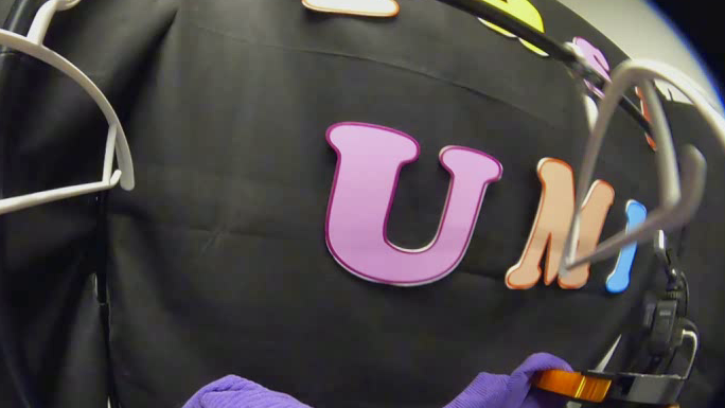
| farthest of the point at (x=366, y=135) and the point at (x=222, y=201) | point at (x=366, y=135) |
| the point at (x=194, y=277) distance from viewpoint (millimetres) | 461 |
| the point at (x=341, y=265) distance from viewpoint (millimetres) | 550 |
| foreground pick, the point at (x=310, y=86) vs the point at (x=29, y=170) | point at (x=29, y=170) |
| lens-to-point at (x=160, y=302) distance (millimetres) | 442 |
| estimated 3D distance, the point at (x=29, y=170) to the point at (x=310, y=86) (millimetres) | 429 |
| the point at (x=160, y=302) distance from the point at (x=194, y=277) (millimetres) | 78 |
